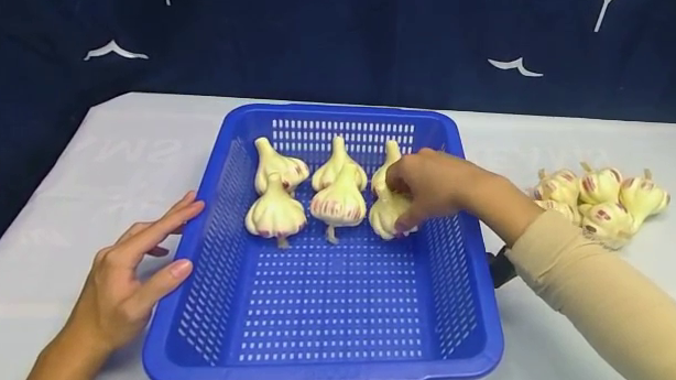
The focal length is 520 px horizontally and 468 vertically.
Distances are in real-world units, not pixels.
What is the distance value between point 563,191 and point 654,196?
11.8 cm

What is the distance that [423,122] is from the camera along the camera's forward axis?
0.61 meters

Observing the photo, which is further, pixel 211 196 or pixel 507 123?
pixel 507 123

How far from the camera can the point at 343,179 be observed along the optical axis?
0.60 meters

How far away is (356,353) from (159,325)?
0.18 metres

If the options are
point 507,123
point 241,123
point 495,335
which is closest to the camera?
point 495,335

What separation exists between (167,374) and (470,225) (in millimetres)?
276

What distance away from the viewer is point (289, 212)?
581mm

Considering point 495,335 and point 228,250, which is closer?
point 495,335

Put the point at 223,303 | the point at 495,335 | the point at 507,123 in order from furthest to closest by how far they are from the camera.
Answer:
the point at 507,123 → the point at 223,303 → the point at 495,335

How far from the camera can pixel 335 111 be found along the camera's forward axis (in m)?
0.62

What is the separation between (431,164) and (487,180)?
6.2 cm

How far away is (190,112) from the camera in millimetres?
808

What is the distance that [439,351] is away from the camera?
0.51 metres

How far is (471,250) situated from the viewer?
1.563ft

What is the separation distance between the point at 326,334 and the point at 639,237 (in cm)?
39.6

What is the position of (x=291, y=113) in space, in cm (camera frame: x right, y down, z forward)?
(-5.4, -10.1, 63.1)

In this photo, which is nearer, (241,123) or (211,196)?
(211,196)

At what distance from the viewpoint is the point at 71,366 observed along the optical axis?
447 mm

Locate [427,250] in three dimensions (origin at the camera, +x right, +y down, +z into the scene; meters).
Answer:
(0.100, 0.074, 0.589)

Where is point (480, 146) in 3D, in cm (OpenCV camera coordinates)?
(20.4, -6.8, 73.6)

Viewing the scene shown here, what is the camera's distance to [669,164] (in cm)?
70.7

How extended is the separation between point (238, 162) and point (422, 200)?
0.22 meters
